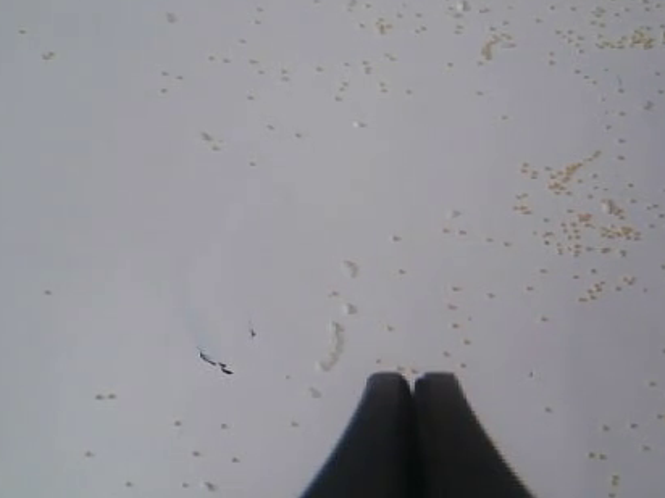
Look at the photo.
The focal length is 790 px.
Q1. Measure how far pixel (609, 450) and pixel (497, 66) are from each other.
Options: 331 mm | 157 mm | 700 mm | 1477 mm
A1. 157 mm

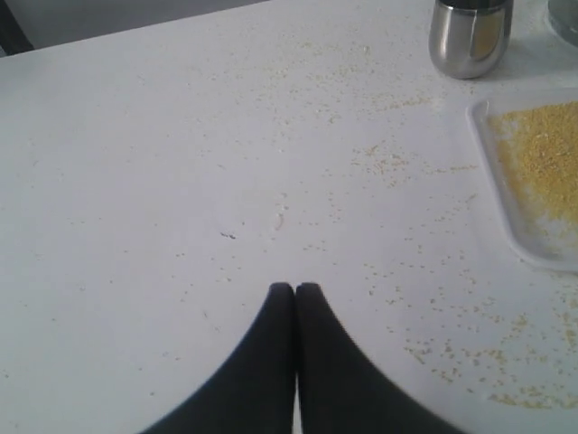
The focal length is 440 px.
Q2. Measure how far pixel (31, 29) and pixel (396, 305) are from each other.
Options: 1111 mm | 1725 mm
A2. 1111 mm

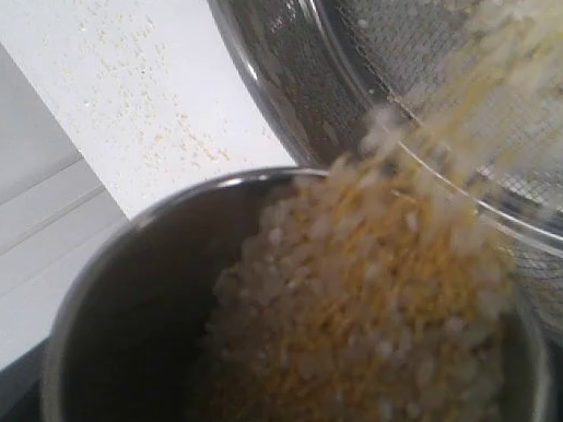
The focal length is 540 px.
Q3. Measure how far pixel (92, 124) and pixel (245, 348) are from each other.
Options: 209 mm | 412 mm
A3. 412 mm

